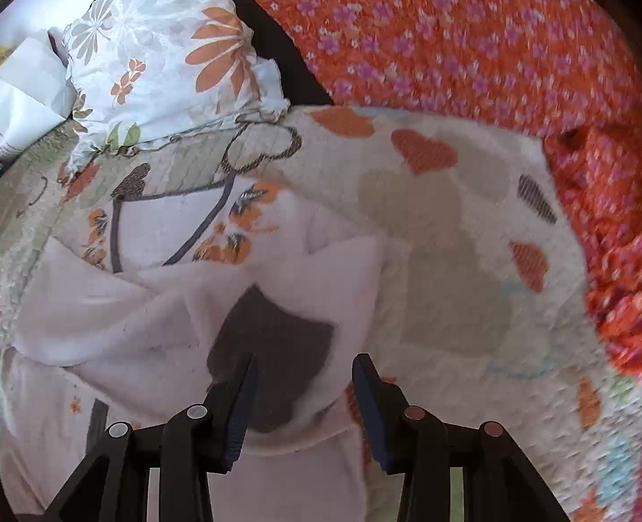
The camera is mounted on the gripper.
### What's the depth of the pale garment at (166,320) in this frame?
18.4 centimeters.

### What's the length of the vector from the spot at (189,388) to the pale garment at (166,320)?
5.5 centimeters.

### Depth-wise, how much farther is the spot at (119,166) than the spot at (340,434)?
17.7 centimeters.

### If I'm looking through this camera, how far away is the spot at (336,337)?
18.6 centimeters.

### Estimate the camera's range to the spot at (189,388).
16.8 centimeters.

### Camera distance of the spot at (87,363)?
17.5 centimeters.

